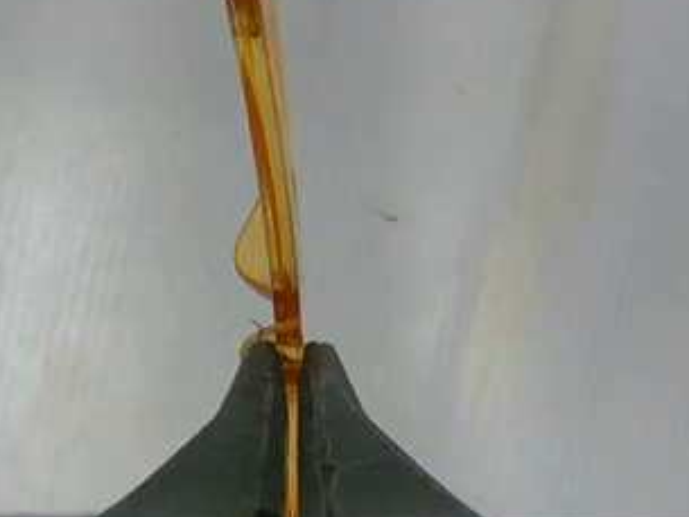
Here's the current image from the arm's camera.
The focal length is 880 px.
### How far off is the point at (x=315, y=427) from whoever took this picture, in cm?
About 10.3 cm.

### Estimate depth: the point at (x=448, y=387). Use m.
About 0.317 m.

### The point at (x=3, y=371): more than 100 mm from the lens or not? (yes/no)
Yes.

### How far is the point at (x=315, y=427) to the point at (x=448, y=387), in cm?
About 21.9 cm.

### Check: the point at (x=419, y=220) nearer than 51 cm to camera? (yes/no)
Yes.

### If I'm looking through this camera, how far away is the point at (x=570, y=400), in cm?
About 31.7 cm.

